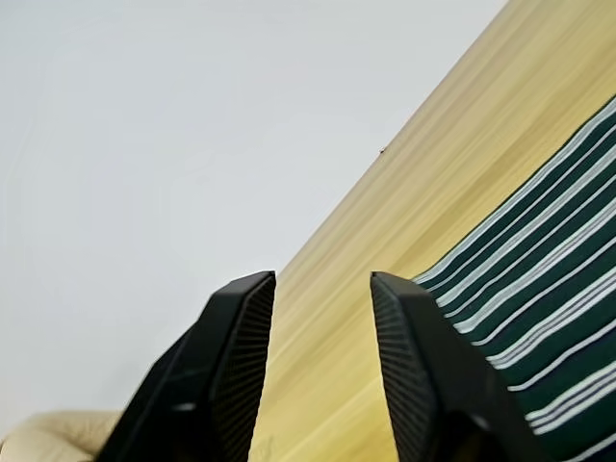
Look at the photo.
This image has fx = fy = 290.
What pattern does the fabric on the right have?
It has stripes.
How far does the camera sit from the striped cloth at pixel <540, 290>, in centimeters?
That's 17.2 centimetres.
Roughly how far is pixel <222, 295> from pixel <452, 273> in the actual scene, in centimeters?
It's about 21.9 centimetres.
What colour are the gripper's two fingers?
They are black.
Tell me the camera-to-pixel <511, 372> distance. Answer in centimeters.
15.5 centimetres or so.
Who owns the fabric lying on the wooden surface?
The photo can't show who owns it, so I can't tell.
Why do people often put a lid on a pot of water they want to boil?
The lid keeps heat in, so the water boils sooner.
